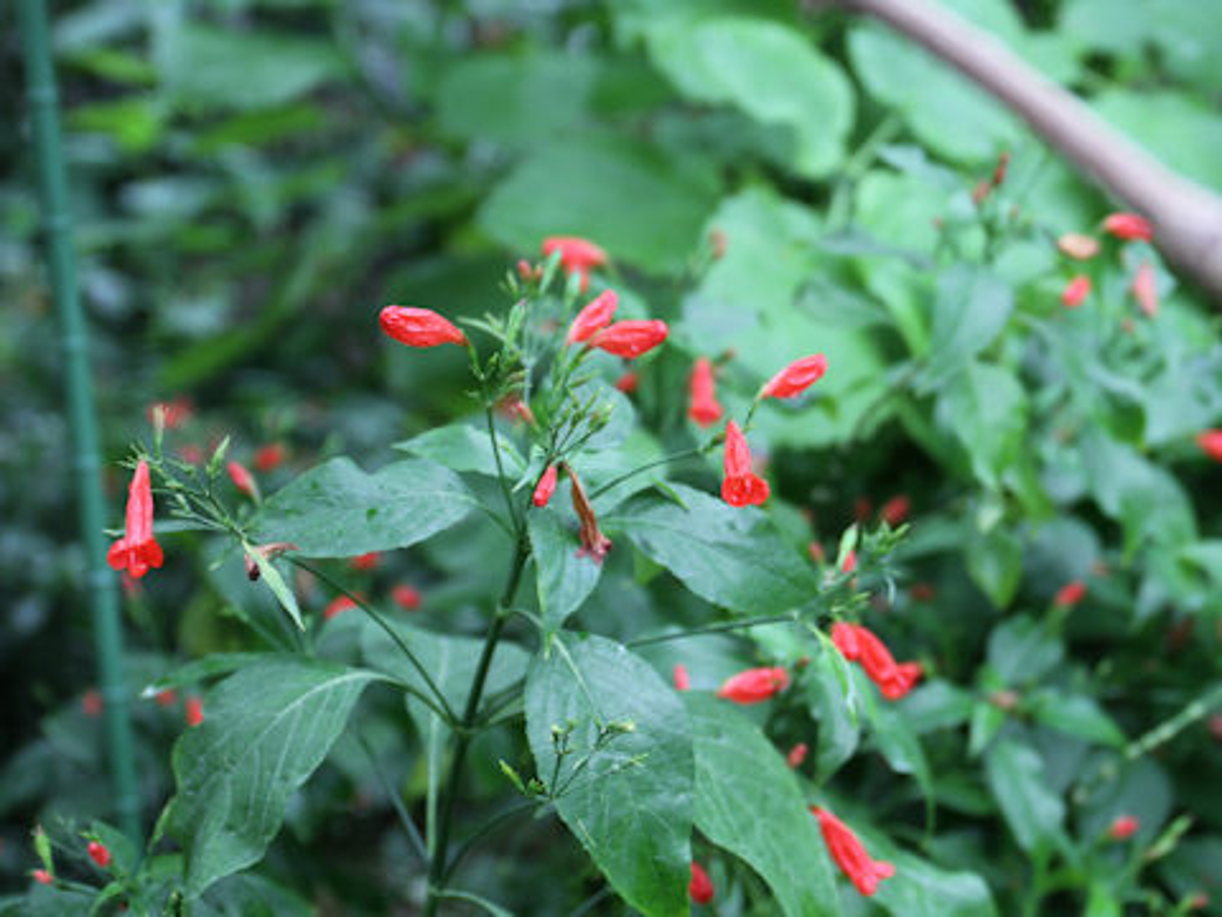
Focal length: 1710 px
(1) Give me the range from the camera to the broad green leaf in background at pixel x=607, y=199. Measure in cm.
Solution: ~73.6 centimeters
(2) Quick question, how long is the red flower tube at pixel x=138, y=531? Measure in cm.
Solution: ~2.5 centimeters
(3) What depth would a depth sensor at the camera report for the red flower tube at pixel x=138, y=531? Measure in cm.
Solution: ~38.4 centimeters
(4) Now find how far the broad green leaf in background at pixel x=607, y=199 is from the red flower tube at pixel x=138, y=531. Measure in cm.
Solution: ~38.9 centimeters
